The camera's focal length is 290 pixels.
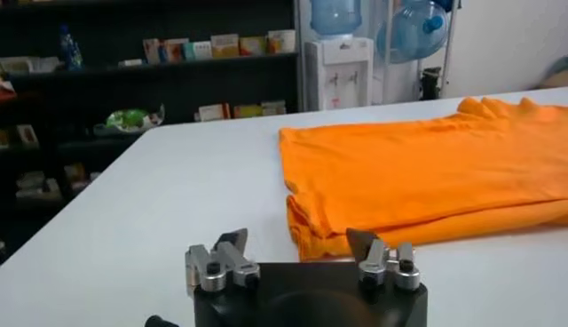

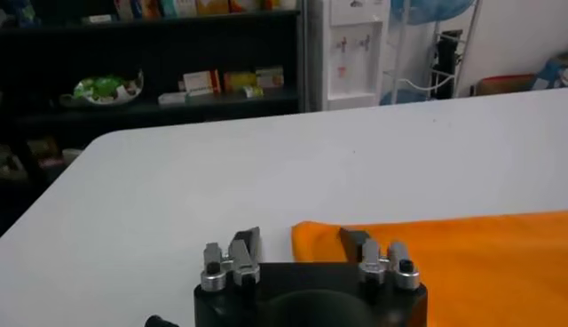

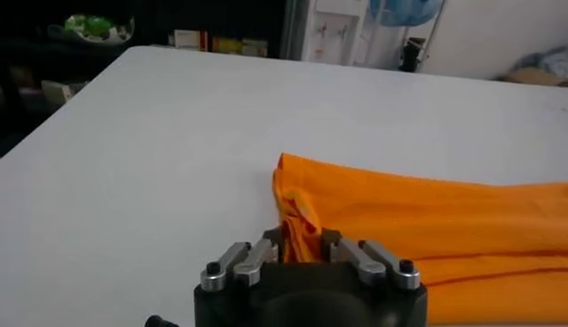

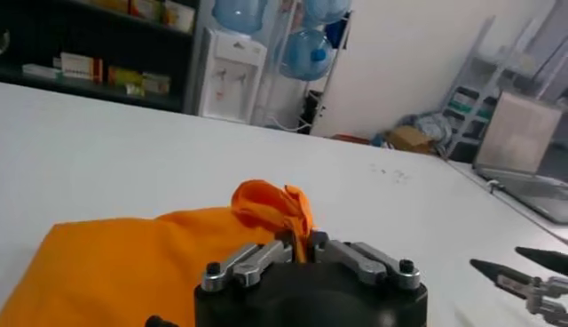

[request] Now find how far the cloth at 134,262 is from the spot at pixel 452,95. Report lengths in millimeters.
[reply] 2842 millimeters
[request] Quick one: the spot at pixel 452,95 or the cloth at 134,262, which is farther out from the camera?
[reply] The spot at pixel 452,95
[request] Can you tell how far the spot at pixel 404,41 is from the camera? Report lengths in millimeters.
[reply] 2111 millimeters
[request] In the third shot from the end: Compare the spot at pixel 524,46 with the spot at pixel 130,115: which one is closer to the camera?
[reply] The spot at pixel 130,115
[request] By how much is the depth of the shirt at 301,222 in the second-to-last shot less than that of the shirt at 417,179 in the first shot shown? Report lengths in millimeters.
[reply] 85 millimeters
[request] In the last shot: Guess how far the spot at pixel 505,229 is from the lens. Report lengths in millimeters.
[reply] 611 millimeters
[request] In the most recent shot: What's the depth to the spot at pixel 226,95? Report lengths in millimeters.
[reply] 1567 millimeters
